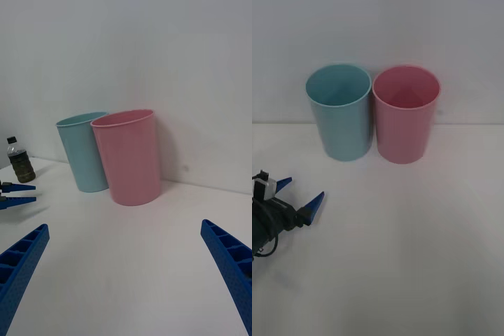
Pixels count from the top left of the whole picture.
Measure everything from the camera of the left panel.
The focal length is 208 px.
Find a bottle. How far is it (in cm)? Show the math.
Pixel: (21, 162)
Opposite edges: (10, 137), (28, 181)
Size in pixels = √((28 - 10)² + (181 - 137)²) = 48 px
Actual size ≈ 18.4 cm
Depth = focal length × actual size / size in pixels = 208 × 18.4 / 48 = 79.7 cm
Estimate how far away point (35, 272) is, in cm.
39.3
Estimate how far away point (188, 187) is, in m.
0.581
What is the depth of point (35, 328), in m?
0.301
